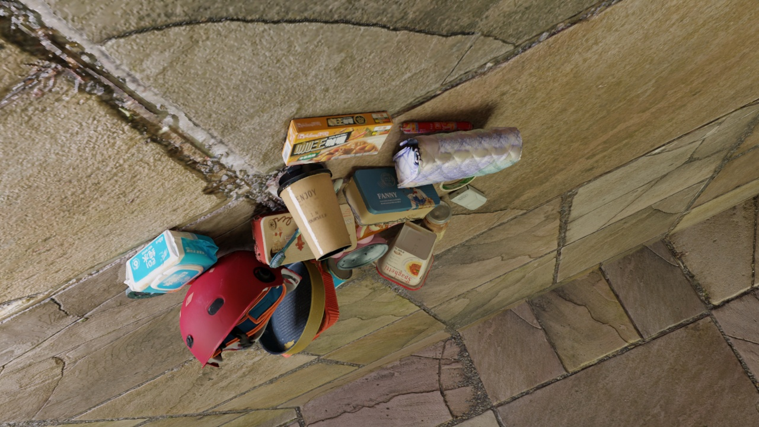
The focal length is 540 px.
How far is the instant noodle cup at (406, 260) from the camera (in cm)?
120.1
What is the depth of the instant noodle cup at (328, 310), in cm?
114.5
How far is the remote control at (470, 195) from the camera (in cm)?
120.5
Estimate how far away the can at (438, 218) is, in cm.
120.2
